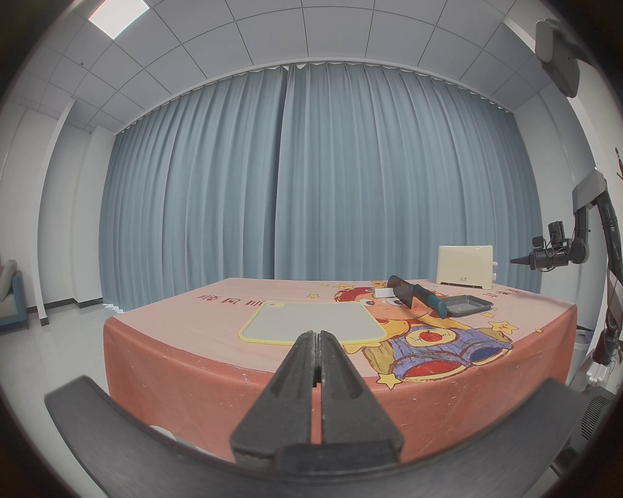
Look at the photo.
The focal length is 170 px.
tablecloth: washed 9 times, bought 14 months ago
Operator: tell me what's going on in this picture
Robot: a robot gripper is facing a table with a pinkish cartoon tablecloth that has a few items on it, in a room with a big curtain behind.
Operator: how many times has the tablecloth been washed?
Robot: it's been washed 9 times.
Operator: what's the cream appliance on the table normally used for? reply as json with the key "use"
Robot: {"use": "toasting bread"}
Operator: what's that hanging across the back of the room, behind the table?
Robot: it's a long blue-grey curtain.
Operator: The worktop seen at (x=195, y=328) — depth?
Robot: 25.4cm
